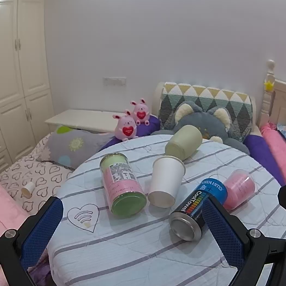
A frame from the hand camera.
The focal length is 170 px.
The nearer to the camera, of the small cup at (28, 189) and the white paper cup at (167, 181), is the white paper cup.
The nearer to the camera, of the pale green cup at (183, 142) and pixel (190, 95), is the pale green cup at (183, 142).
The nearer to the camera, of the round striped table at (135, 256) and pixel (65, 151), is the round striped table at (135, 256).
The nearer to the camera, of pixel (86, 75) and pixel (113, 132), is pixel (113, 132).
The nearer to the camera, of pixel (136, 20) and pixel (44, 106), is pixel (136, 20).
The distance between the lens and pixel (48, 63) is 157 cm.
